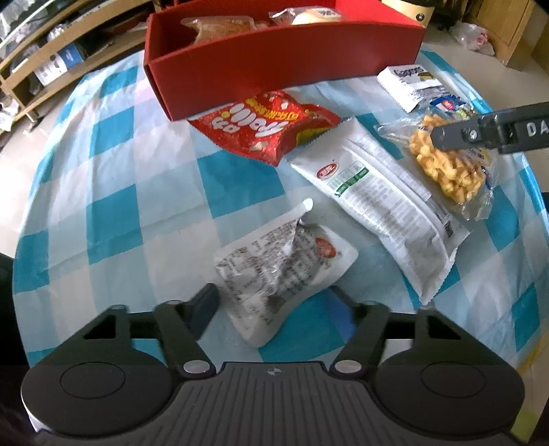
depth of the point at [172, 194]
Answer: 18.2 centimeters
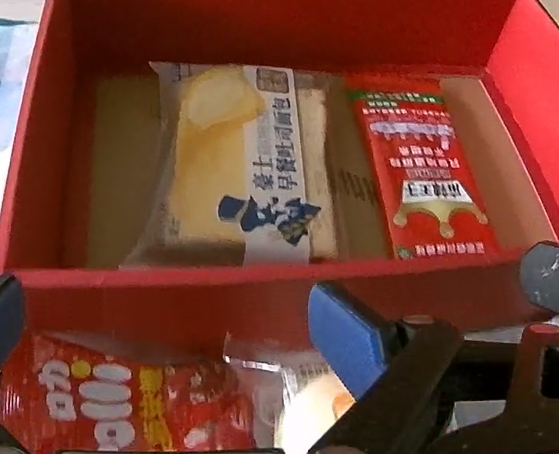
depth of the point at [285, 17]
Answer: 30.8 centimeters
